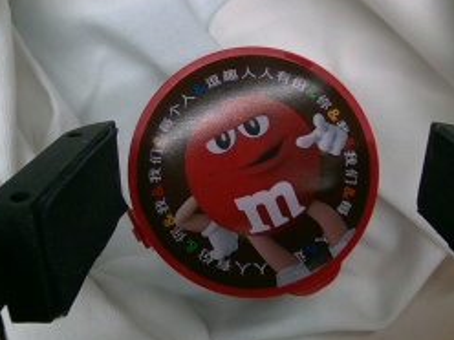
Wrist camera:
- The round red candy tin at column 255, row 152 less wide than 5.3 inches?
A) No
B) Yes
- B)
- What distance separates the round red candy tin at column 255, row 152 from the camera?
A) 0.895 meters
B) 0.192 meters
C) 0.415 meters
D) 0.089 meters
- D)
